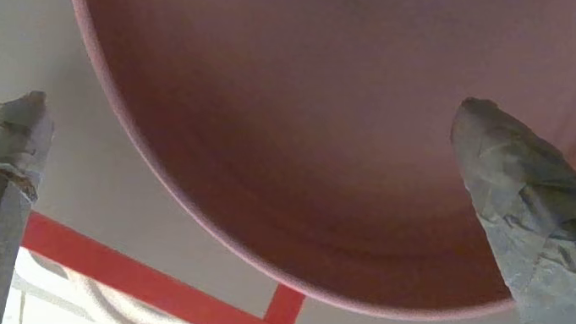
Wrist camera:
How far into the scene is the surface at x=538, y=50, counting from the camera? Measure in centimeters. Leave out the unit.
17.9
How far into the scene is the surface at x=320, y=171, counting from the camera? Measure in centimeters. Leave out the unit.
15.5
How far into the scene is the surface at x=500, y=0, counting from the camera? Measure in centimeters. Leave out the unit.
17.3
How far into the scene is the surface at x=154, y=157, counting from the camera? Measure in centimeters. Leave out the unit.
11.5
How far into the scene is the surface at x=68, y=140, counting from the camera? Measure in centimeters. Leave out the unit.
13.1
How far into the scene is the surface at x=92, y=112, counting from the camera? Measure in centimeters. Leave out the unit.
13.3
